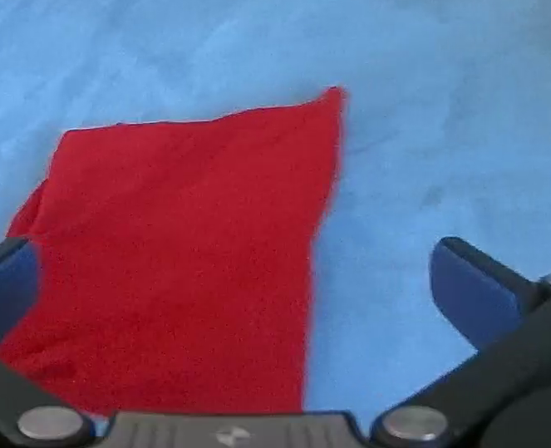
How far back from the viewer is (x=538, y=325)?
0.268 ft

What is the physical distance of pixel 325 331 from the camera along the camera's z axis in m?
0.390

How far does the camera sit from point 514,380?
0.231 ft

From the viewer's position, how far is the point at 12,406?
0.208ft

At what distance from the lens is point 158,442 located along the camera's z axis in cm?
5.9

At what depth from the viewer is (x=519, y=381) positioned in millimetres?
71

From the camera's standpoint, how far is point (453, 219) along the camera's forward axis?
0.437 m

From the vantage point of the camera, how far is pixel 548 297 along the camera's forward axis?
9.2 centimetres

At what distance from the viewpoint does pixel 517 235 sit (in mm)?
420
